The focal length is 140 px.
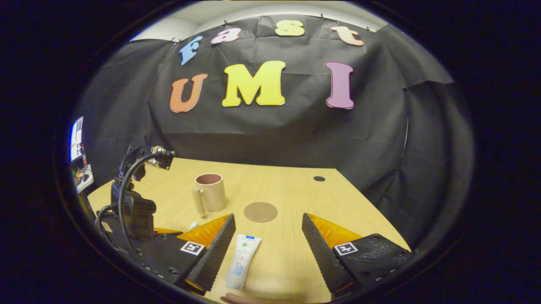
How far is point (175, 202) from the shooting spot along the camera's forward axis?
12.53 inches

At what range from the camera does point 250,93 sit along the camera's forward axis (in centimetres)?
63.5

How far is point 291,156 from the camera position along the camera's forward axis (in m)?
0.666

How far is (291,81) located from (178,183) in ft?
2.412

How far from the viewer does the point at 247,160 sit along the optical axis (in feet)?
2.322

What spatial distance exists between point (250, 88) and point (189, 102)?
0.424 m

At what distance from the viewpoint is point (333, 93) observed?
0.530 meters

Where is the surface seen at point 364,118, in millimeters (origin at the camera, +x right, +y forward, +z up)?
(453, 526, 212)

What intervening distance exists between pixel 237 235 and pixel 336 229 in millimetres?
229

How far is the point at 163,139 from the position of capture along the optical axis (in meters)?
0.754

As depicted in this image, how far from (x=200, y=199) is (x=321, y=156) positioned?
564 millimetres

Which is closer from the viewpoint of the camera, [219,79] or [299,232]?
[299,232]

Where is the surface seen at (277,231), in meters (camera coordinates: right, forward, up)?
(0.013, 0.259, -0.190)

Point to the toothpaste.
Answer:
(243, 259)

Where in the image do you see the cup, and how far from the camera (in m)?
[210, 191], 0.288 m

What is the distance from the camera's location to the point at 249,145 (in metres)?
0.680

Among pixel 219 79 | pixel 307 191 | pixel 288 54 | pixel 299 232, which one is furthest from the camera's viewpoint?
pixel 219 79

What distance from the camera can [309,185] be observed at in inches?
18.67
